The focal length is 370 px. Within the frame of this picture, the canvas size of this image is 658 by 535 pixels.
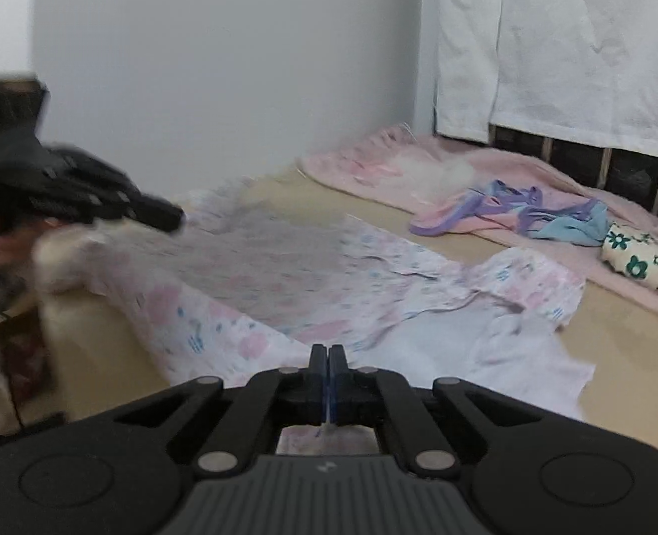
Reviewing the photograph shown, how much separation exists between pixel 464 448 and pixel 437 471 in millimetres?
17

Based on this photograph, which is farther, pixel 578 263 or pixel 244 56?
pixel 244 56

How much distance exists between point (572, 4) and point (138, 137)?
2.569 feet

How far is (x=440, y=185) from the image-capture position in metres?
0.56

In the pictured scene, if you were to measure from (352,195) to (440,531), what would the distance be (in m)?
0.58

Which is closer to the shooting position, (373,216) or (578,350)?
(578,350)

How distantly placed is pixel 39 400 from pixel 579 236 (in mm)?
1414

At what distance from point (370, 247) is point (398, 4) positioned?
725 mm

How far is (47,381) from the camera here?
2.985 ft

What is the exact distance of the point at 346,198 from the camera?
0.60 m

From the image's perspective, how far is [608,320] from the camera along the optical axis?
310 millimetres

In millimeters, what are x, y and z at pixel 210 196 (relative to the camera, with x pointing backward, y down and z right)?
(-479, -95, -160)

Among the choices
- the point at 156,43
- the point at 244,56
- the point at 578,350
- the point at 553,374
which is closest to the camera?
the point at 553,374

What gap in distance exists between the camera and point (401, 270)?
37.0cm

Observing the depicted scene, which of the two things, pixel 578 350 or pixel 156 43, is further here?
pixel 156 43

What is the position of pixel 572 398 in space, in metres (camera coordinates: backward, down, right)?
(-0.204, 0.090, 0.167)

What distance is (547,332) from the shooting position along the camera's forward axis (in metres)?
0.26

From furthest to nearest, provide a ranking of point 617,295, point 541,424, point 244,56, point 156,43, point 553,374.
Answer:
point 244,56, point 156,43, point 617,295, point 553,374, point 541,424

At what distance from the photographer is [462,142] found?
0.76 meters

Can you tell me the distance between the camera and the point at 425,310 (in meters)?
0.31

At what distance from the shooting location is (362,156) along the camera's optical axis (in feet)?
2.45

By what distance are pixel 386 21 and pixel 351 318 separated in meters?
0.77

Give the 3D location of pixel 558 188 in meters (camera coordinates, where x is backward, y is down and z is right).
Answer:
(-0.604, -0.150, 0.438)
